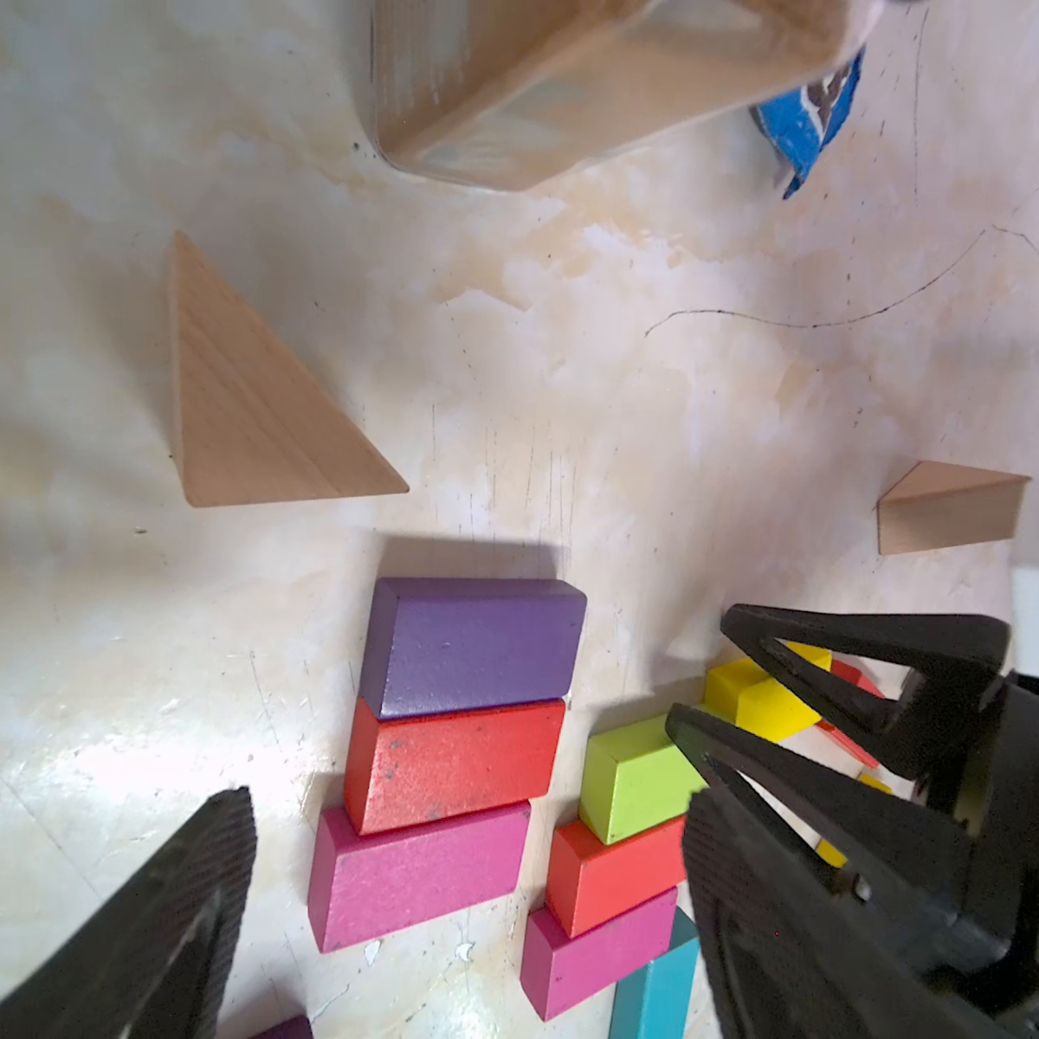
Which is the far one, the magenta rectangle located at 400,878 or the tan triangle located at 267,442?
the magenta rectangle
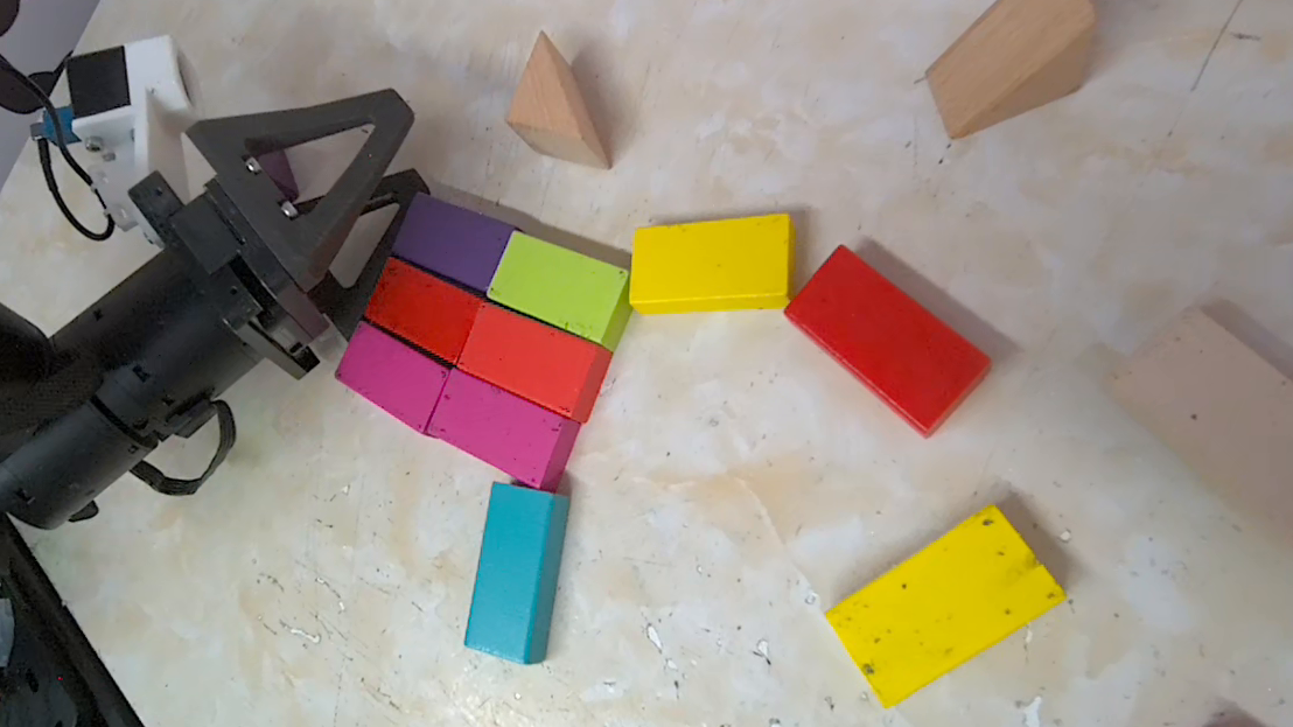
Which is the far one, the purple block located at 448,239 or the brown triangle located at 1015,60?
the purple block
